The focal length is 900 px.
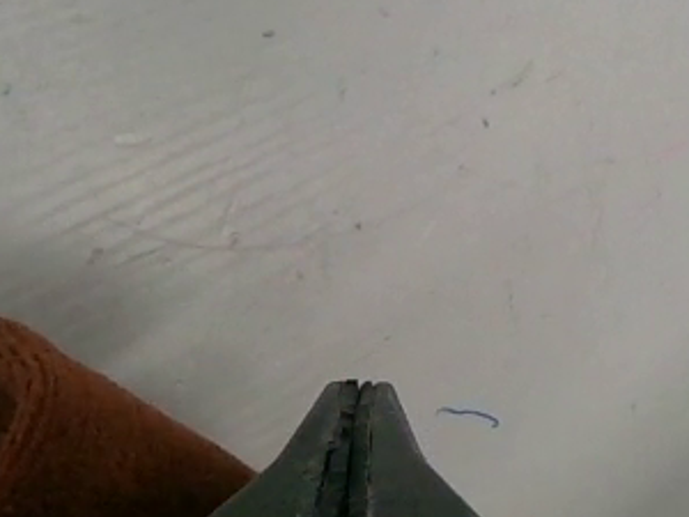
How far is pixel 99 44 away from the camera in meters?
0.168

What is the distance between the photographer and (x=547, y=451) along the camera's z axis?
0.262m

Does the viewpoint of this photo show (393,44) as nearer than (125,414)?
No

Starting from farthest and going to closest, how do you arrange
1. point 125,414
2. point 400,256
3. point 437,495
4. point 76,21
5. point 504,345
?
point 504,345 > point 400,256 > point 76,21 > point 125,414 > point 437,495

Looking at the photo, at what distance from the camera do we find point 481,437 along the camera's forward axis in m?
0.244

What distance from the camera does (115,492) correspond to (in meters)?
0.127

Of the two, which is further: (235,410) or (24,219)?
(235,410)

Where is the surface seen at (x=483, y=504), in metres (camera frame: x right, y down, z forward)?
(0.039, 0.069, 0.250)

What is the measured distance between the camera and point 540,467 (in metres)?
0.261

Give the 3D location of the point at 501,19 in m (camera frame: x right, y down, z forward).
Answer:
(0.040, -0.061, 0.224)

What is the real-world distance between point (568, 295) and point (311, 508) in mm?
177

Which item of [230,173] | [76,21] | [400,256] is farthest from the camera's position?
[400,256]

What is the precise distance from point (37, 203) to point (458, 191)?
0.336 feet

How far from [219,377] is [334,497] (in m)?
0.101

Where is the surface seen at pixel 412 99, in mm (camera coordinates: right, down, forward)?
(16, -37, 211)

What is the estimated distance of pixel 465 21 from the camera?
21.7 cm

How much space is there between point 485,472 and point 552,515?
0.118ft

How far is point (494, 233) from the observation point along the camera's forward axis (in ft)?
0.770

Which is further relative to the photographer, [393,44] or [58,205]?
[393,44]

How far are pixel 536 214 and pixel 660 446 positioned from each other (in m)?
0.108

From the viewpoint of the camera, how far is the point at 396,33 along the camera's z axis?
0.206 m

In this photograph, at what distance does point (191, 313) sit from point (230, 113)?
0.137 ft

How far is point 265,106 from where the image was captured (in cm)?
18.9
